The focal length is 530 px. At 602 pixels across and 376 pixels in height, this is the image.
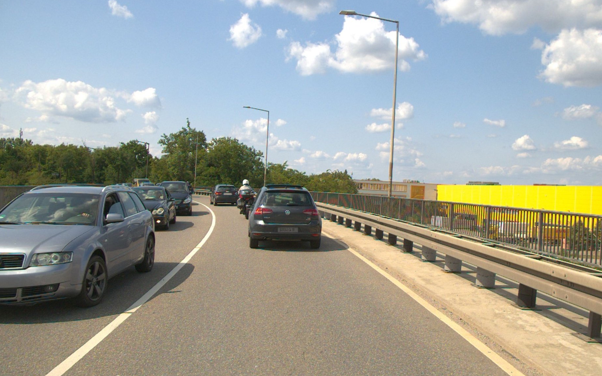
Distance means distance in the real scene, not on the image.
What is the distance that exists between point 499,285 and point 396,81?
16.8 m

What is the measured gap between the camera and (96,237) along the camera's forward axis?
22.3 ft

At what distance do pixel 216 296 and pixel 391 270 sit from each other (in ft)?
12.1

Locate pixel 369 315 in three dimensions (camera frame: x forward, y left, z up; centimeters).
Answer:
(644, -83, -148)

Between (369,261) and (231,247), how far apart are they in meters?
3.88

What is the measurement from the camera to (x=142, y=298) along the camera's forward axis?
729 cm

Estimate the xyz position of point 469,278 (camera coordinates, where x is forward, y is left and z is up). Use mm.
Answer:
(8502, -2718, -1382)

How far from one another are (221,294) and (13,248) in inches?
112

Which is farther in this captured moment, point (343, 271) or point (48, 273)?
point (343, 271)

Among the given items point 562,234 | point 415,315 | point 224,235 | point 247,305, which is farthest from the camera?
point 224,235

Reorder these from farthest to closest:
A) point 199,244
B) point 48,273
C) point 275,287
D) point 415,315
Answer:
point 199,244 → point 275,287 → point 415,315 → point 48,273

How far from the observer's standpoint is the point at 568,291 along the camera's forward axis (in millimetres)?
5072

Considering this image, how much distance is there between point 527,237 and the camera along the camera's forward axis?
39.2 feet

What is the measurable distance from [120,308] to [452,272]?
17.5 feet

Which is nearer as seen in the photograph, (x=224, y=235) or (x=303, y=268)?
(x=303, y=268)

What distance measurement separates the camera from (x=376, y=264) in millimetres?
10556

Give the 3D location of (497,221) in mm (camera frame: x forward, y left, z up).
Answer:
(13327, -4979, -810)

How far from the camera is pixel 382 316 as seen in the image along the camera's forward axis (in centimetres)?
641

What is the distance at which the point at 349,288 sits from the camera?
26.6ft

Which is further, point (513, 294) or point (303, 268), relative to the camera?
point (303, 268)

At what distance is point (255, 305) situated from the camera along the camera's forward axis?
270 inches

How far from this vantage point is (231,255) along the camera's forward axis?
11744 millimetres

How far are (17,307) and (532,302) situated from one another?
6137 millimetres
